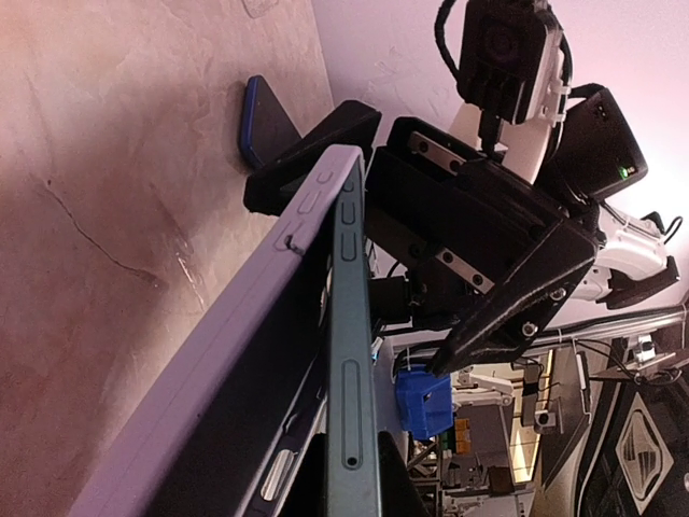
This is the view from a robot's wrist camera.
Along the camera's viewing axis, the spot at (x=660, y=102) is 477 mm out.
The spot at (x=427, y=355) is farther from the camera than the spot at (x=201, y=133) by 557 mm.
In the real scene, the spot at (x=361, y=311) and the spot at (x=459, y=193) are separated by 116 mm, point to point.
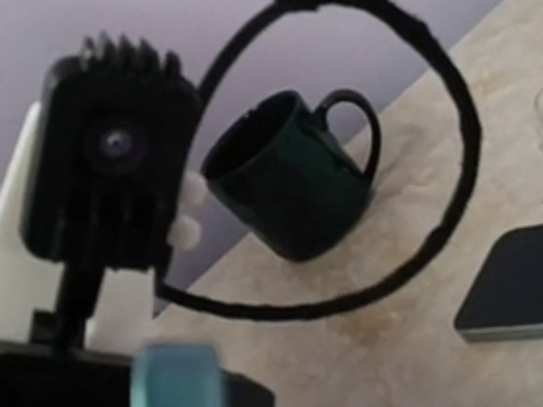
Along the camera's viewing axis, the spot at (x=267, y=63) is 797 mm out.
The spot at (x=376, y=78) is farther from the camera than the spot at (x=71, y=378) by 593 mm.
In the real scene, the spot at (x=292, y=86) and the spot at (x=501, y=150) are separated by 245 mm, point to point.
